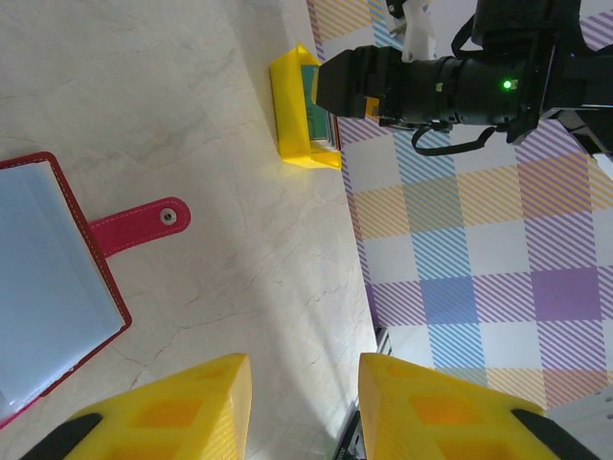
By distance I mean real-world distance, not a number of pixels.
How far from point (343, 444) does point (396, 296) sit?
305 mm

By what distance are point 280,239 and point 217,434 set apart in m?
0.336

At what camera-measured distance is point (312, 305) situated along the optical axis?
44.5 centimetres

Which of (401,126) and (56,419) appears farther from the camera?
(401,126)

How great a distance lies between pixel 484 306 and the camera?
0.643 metres

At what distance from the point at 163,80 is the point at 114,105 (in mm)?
54

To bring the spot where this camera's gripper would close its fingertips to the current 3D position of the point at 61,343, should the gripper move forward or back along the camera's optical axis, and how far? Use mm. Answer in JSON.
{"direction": "forward", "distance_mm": 83}

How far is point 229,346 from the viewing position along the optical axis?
0.300 meters

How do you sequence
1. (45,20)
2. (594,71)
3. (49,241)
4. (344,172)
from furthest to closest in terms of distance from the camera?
1. (344,172)
2. (594,71)
3. (45,20)
4. (49,241)

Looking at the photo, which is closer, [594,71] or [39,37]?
[39,37]

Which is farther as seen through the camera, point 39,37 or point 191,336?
point 191,336

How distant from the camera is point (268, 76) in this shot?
42.0 centimetres

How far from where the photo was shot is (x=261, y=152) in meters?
0.383

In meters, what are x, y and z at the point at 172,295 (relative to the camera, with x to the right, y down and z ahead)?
(-0.087, 0.043, 0.254)

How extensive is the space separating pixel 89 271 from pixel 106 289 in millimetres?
14

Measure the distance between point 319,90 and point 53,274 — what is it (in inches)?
11.08

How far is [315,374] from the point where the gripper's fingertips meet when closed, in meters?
0.358

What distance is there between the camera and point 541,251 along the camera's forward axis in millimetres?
588

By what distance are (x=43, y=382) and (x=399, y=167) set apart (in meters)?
0.584

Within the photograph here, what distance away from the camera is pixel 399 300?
70.1cm

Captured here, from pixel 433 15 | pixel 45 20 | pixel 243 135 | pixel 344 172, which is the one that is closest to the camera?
pixel 45 20

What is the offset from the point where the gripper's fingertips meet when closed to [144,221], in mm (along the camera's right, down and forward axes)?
(-90, -41, 119)

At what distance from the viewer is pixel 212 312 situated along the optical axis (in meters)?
0.287

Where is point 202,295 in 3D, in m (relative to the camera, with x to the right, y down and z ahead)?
(-0.073, 0.048, 0.280)

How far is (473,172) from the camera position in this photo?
23.63 inches

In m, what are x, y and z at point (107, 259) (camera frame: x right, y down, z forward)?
(-0.111, 0.016, 0.214)

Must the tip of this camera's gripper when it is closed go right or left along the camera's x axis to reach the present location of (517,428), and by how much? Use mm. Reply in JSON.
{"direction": "right", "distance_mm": 33}
